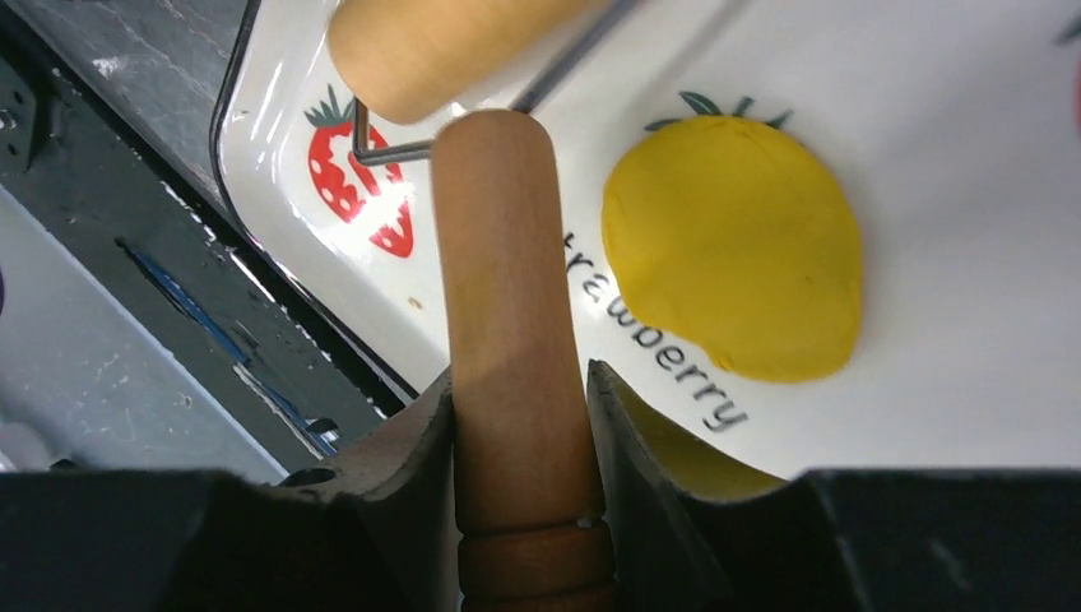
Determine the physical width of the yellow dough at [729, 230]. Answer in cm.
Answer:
approx. 8 centimeters
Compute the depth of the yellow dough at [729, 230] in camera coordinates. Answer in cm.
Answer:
approx. 17 centimeters
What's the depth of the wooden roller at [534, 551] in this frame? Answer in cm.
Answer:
approx. 10 centimeters
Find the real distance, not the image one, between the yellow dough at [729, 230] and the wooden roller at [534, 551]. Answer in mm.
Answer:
approx. 113 millimeters
